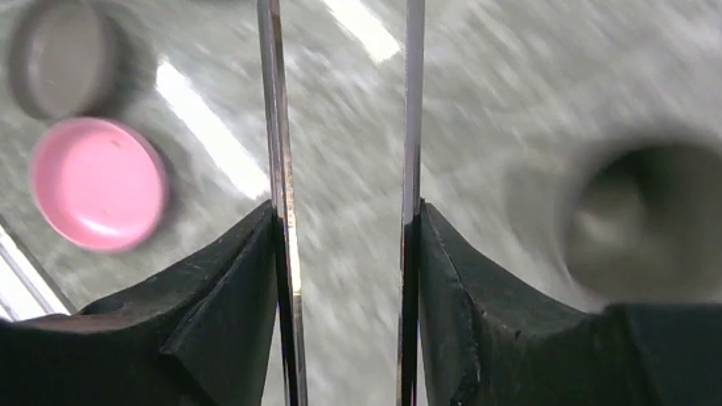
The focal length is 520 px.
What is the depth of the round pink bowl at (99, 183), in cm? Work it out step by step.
True size ≈ 11.7 cm
Opposite edges: (31, 168), (165, 201)
Size in pixels = √((165 − 31)² + (201 − 168)²) = 138 px
Distance = focal length × true size ÷ size in pixels = 520 × 11.7 ÷ 138 = 44.1 cm
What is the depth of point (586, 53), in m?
0.412
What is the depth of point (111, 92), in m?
0.454
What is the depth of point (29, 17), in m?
0.446
